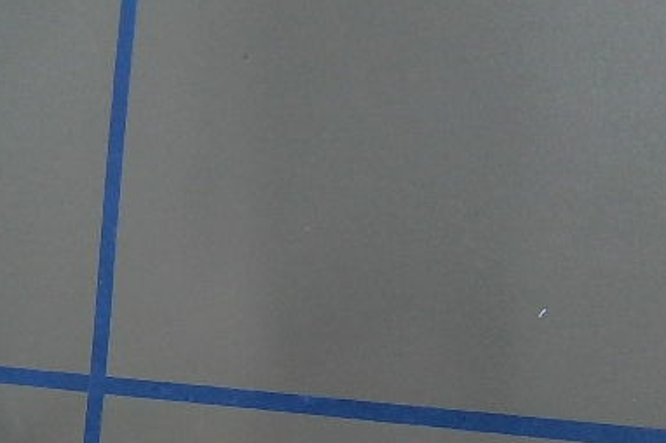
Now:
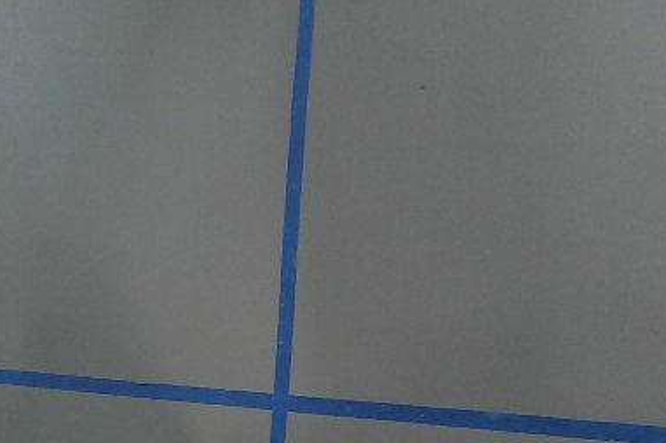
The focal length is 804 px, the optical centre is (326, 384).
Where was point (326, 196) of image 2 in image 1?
[147, 168]
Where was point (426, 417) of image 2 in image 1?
[239, 403]
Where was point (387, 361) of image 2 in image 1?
[203, 344]
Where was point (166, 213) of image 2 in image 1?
out of view
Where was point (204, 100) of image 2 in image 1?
[27, 63]
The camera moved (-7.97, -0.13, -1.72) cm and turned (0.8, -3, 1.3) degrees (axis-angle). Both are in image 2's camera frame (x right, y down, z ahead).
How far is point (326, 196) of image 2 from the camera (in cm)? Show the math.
Same point in image 1: (147, 168)
Lens distortion: small
With the camera's turn undone = (147, 168) rotated by (-0.8, 3, -1.3) degrees = (187, 186)
Parallax in x = 187 − 326 = -139 px
Pixels from centre = 187 − 326 = -139 px
Depth = (focal length × move right − pixels from centre × move ahead) ÷ parallax = (804 × (-7.97) − (-139) × (-1.72)) ÷ (-139) = (-6407.88 − 239.08) ÷ (-139) = -6646.96 ÷ (-139) = 47.8 cm
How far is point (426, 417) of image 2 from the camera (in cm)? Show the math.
Same point in image 1: (239, 403)
Lens distortion: small
With the camera's turn undone = (239, 403) rotated by (-0.8, 3, -1.3) degrees = (282, 416)
Parallax in x = 282 − 426 = -144 px
Pixels from centre = 282 − 326 = -44 px
Depth = (focal length × move right − pixels from centre × move ahead) ÷ parallax = (804 × (-7.97) − (-44) × (-1.72)) ÷ (-144) = (-6407.88 − 75.68) ÷ (-144) = -6483.56 ÷ (-144) = 45.0 cm
